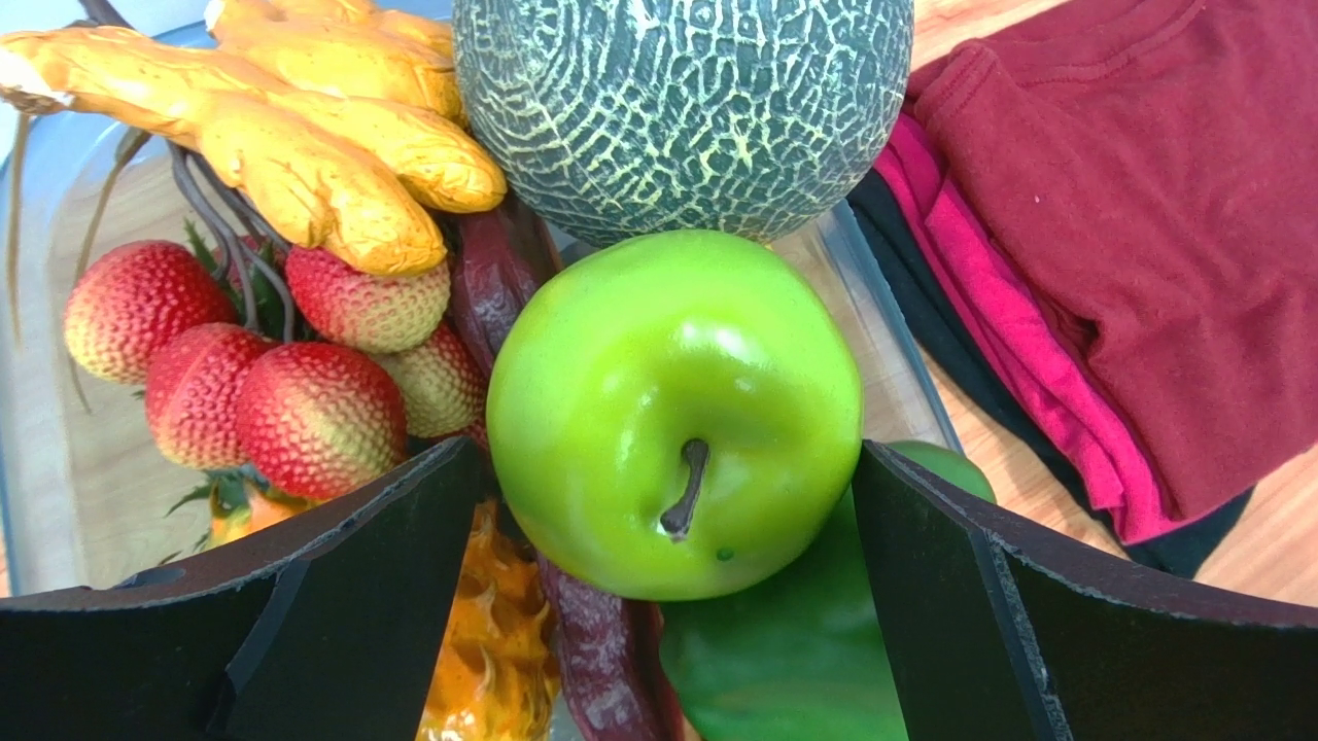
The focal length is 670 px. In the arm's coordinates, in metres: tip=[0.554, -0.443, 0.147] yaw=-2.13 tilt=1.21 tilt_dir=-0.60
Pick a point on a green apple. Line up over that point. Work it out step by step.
Green apple: pixel (674, 413)
Spot straight below the gripper: (665, 461)
Gap right in the picture ≈ -0.002 m
Gap up in the picture ≈ 0.003 m
Picture right, in the arm's axes = (cos(yaw), sin(yaw)) = (cos(-2.13), sin(-2.13)) = (-0.531, -0.848)
Picture up, in the arm's axes = (-sin(yaw), cos(yaw)) = (0.848, -0.531)
Move = gap right × picture right + gap up × picture up = -0.002 × (-0.531, -0.848) + 0.003 × (0.848, -0.531) = (0.004, 0.000) m
Target = tip + move = (0.554, -0.443) + (0.004, 0.000) = (0.558, -0.443) m
Length of the move = √(0.004² + 0.000²) = 0.004 m
Lined up before moving (within 0.02 m)? 0.004 < 0.02, so yes
